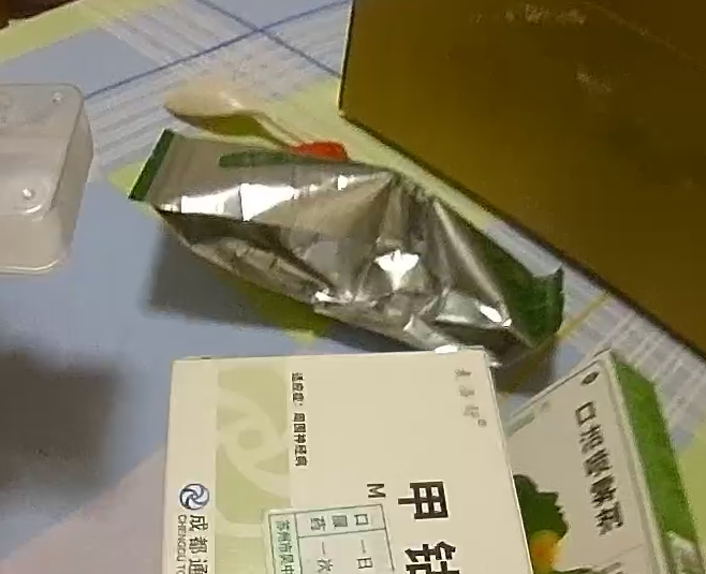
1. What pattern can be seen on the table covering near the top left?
It has crossing lines that make a plaid-like pattern.
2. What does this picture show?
A tabletop holds a shiny silver packet, a spoon, printed boxes with Chinese writing, a translucent plastic container and a large brownish-yellow object.
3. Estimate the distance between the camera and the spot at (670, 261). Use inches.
13.9
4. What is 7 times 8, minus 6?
50
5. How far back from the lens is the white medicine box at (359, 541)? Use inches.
5.1
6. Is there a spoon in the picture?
Yes, there is.
